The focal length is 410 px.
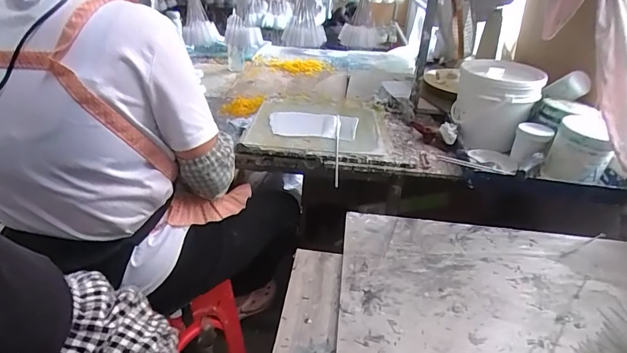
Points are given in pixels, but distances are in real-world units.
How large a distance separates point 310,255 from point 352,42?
0.624 m

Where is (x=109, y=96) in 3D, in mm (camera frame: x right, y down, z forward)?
(-279, -109, 559)

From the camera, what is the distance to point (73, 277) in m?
0.356

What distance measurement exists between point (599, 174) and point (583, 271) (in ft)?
0.984

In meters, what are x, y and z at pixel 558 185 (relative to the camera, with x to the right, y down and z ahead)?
(0.508, 0.019, 0.870)

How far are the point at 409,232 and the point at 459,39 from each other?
1041mm

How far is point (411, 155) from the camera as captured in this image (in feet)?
3.202

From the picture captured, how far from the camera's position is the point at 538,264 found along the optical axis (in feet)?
2.161

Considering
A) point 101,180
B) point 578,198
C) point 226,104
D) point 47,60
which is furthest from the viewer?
point 226,104

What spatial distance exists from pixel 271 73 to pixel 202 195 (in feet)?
2.669

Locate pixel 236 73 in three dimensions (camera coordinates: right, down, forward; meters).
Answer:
(-0.264, -0.351, 1.412)

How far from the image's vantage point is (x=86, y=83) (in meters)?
0.546

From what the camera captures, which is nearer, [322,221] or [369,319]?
[369,319]

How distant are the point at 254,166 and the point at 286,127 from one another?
135mm

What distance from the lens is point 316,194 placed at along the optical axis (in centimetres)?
115.2

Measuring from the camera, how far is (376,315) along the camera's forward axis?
561mm

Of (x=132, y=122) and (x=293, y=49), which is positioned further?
(x=293, y=49)

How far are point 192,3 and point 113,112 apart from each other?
64.8 cm

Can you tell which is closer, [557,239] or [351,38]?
[557,239]

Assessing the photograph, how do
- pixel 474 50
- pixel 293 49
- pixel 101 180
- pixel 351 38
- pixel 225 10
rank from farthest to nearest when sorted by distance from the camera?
1. pixel 225 10
2. pixel 293 49
3. pixel 474 50
4. pixel 351 38
5. pixel 101 180

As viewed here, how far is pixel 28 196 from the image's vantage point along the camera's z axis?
0.610 meters

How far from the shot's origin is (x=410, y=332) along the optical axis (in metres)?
0.537

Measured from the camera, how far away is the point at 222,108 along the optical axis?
1190 millimetres
